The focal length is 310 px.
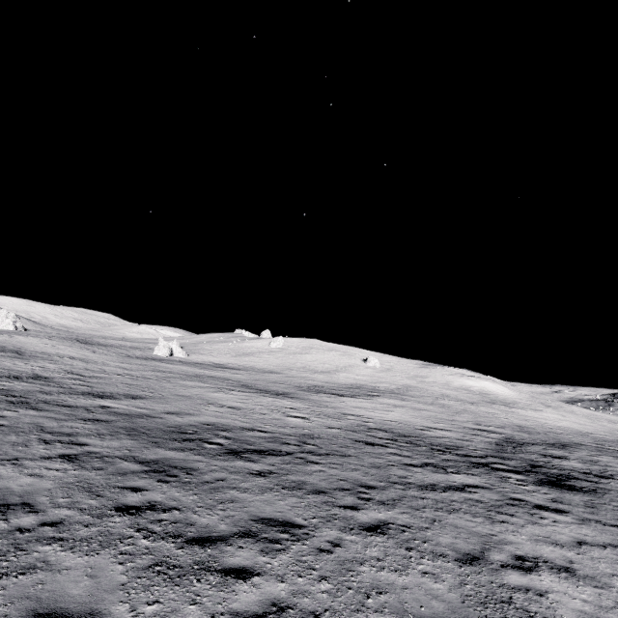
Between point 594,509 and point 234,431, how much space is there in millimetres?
14762

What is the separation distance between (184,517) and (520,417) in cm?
4743

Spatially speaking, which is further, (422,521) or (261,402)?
(261,402)

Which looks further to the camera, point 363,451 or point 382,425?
point 382,425

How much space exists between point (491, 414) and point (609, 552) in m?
35.4

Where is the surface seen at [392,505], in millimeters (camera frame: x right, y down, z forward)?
(2496, 5872, 9234)

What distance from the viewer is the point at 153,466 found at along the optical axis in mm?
9547

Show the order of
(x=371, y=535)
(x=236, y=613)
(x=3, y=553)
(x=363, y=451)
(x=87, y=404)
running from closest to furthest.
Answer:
(x=236, y=613), (x=3, y=553), (x=371, y=535), (x=363, y=451), (x=87, y=404)

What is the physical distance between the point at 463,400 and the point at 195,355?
1933 inches

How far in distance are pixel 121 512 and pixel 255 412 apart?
548 inches

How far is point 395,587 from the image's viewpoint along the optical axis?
5.70m

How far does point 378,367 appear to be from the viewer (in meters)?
70.4

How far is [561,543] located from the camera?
27.5ft

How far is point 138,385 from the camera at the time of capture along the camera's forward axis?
24.5 meters

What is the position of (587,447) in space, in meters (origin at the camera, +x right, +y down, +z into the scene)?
(23.82, 11.85, 26.42)

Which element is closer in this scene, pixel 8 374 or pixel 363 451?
pixel 363 451

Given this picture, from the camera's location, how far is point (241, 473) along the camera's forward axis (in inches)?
394

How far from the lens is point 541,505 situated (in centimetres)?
1102

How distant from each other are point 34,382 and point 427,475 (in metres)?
23.7

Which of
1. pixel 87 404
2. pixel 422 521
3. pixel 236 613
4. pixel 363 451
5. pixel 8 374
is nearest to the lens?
pixel 236 613

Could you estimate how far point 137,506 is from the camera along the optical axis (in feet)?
23.6

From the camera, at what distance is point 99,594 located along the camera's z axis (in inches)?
183

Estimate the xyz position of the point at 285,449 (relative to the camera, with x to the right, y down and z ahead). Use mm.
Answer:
(-1022, 6071, 13352)
